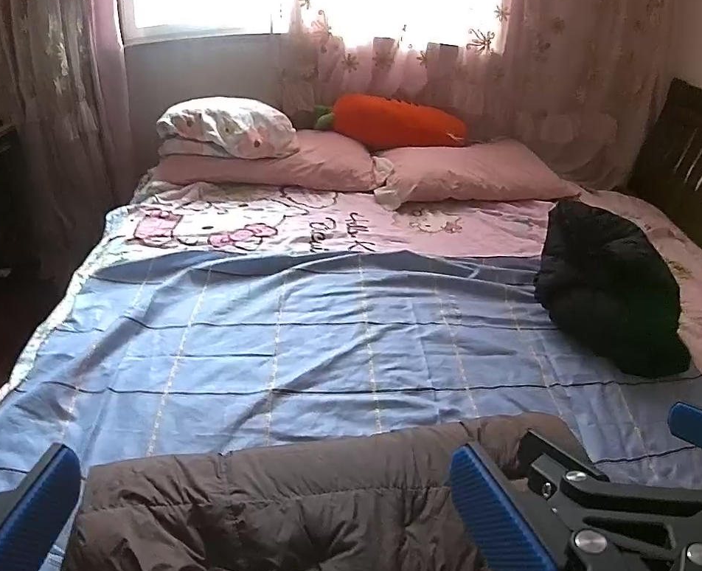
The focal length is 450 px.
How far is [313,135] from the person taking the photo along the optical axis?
1471 mm

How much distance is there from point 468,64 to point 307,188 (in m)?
0.81

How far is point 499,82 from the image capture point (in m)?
1.55

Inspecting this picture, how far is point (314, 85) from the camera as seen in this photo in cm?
151.0

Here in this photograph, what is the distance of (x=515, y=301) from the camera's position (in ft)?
3.08

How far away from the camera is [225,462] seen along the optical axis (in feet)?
1.44

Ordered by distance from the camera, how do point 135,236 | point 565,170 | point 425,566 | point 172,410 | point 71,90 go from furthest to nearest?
1. point 565,170
2. point 71,90
3. point 135,236
4. point 172,410
5. point 425,566

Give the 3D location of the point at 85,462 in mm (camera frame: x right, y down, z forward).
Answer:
(-347, 236, 494)

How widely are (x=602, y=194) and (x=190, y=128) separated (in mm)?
1543

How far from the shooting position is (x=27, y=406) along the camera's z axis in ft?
1.81

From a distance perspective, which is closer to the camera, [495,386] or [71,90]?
[495,386]

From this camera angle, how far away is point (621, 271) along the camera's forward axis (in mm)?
763

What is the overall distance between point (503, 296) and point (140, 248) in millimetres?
827

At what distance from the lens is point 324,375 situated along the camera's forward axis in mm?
701

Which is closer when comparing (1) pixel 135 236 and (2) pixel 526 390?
(2) pixel 526 390

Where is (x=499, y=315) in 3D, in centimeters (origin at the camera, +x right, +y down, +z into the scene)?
(30.5, 5.6, 89.2)

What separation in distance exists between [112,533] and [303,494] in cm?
18.6

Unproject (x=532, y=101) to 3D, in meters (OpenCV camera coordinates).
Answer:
(0.738, -0.720, 1.589)

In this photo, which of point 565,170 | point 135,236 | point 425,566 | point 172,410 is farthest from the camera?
point 565,170

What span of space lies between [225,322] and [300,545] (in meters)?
0.50

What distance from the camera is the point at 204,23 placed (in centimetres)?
143.0

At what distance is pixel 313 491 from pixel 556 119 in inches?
68.16

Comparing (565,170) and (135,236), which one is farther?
(565,170)
